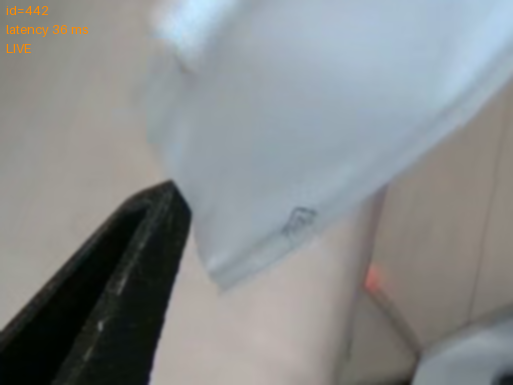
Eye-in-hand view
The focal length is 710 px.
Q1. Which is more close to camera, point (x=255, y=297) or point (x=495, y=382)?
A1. point (x=255, y=297)

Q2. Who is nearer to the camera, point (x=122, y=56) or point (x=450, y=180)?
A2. point (x=122, y=56)

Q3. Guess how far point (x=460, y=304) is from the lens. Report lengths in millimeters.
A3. 1075

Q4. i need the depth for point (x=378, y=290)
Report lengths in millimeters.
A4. 1099

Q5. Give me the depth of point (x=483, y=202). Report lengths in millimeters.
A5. 1161

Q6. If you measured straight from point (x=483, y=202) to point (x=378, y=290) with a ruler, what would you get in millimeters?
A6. 246

